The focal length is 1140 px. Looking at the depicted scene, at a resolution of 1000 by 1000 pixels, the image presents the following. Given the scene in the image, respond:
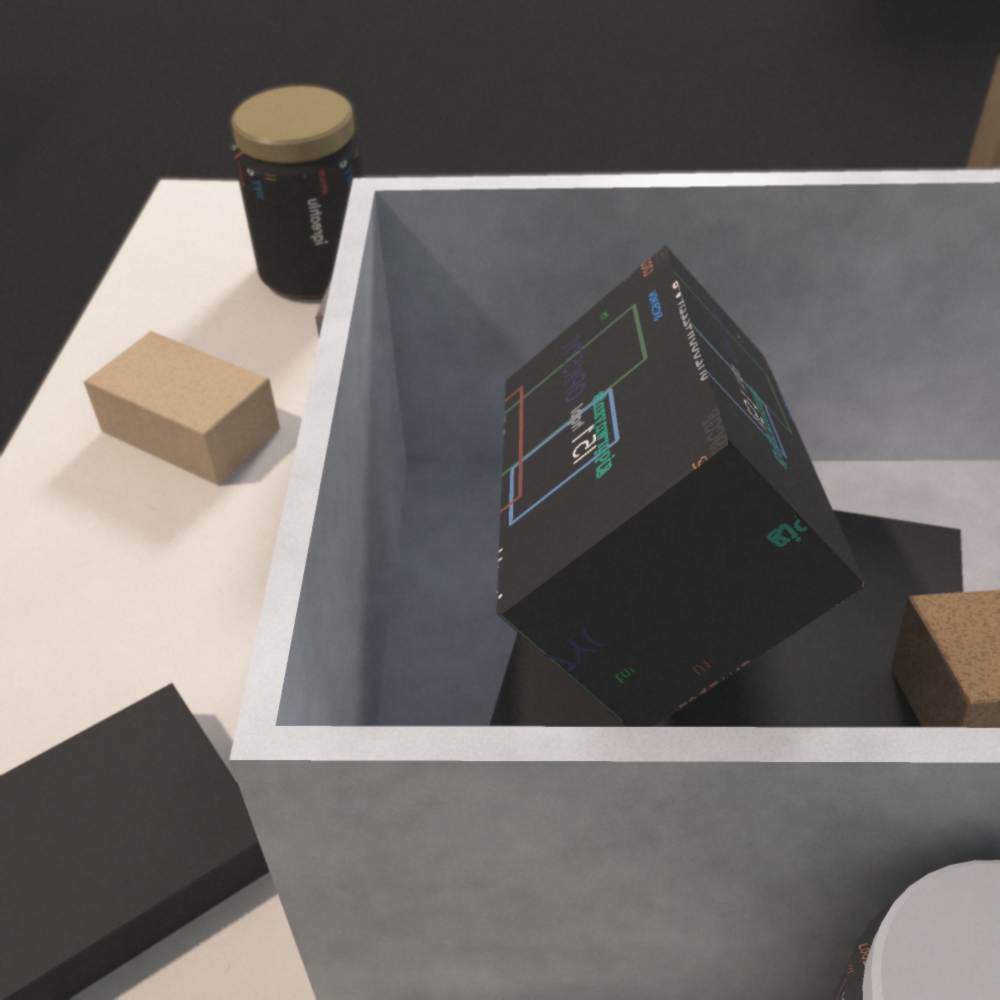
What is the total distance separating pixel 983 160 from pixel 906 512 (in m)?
1.67

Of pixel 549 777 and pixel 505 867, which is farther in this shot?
pixel 505 867

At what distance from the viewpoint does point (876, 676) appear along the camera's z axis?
43.0cm

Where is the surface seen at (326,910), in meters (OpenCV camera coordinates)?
(-0.056, 0.132, 0.367)

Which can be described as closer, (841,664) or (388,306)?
(841,664)

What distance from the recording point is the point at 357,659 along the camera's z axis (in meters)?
0.45

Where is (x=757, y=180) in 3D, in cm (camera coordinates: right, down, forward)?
(11.3, -14.1, 50.4)

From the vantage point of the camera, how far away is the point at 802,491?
349mm

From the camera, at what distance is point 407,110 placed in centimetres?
253.0

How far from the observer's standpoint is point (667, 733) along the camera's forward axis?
0.31 m

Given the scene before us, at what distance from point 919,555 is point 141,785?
332 mm

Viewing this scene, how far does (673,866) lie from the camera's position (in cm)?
34.1

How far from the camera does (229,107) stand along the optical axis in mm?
2562

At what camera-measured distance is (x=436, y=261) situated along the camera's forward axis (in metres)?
0.53

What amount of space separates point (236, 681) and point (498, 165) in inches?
78.02

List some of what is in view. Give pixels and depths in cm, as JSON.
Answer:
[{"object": "box", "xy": [659, 501], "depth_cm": 32.0}]

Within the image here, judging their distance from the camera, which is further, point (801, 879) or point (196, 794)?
point (196, 794)

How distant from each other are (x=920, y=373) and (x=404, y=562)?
0.28 meters
